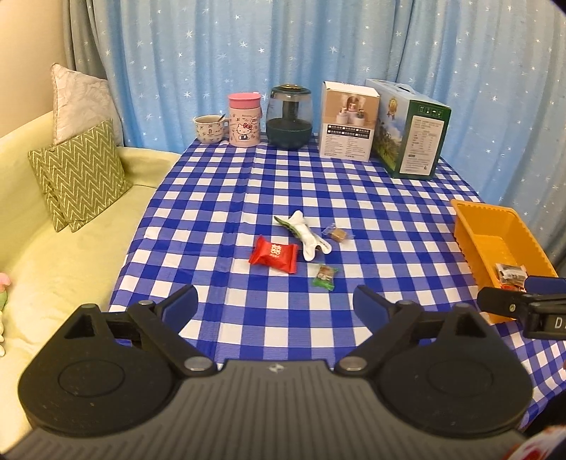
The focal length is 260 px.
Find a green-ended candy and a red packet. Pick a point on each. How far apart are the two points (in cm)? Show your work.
Green-ended candy: at (324, 277), depth ≈ 35.6 cm
Red packet: at (273, 254), depth ≈ 37.0 cm
Offset across the image ≈ 7.6 cm
Depth offset = 37.0 - 35.6 = 1.4 cm
Distance = √(offset across the image² + depth offset²) = √(7.6² + 1.4²) = 7.7 cm
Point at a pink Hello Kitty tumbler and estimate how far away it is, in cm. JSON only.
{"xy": [245, 119], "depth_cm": 64.9}
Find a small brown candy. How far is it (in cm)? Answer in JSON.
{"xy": [336, 234], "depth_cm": 42.9}
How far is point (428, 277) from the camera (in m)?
0.37
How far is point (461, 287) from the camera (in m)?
0.35
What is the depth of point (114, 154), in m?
1.01
